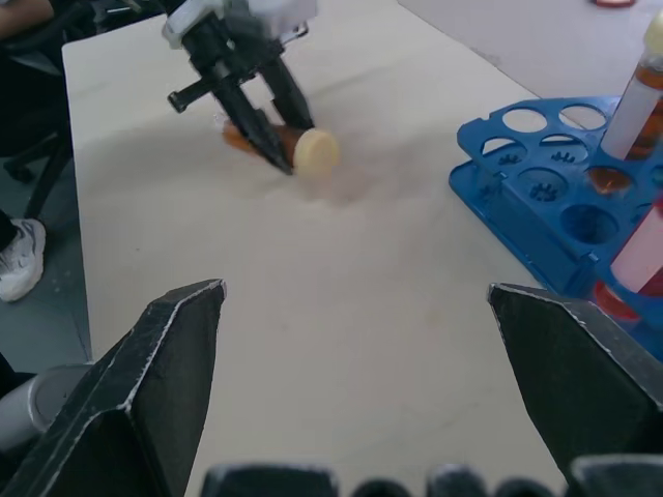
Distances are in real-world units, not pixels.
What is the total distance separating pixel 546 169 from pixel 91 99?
1.453 feet

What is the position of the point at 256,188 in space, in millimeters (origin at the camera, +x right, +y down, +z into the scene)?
(-54, -45, 317)

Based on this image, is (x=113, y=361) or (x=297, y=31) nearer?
(x=113, y=361)

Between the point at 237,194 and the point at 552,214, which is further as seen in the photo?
the point at 237,194

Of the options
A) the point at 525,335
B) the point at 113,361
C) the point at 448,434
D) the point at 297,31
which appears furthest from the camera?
the point at 297,31

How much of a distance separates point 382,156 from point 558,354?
0.875 ft

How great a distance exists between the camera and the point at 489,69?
387mm

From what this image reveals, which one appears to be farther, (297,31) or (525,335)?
(297,31)

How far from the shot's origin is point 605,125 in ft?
0.85

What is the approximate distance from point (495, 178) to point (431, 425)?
149mm

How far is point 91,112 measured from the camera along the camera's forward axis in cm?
42.0

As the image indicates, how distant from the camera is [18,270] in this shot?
1.20 meters

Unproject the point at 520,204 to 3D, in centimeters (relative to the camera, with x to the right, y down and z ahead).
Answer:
(11.3, -2.5, 23.7)

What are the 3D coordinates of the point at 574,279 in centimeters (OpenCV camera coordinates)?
(13.3, 1.7, 21.8)

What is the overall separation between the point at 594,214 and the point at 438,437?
14.6 cm

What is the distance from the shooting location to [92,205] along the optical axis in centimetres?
33.0

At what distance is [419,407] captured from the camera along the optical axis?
0.686ft

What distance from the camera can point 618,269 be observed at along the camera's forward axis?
0.644 feet

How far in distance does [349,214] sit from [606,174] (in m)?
0.16

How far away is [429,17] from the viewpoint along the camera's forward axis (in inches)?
18.10

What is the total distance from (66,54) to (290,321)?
19.42 inches

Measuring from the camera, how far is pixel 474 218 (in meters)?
0.28

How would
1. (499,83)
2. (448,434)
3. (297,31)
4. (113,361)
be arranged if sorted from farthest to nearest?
(499,83) > (297,31) > (448,434) > (113,361)
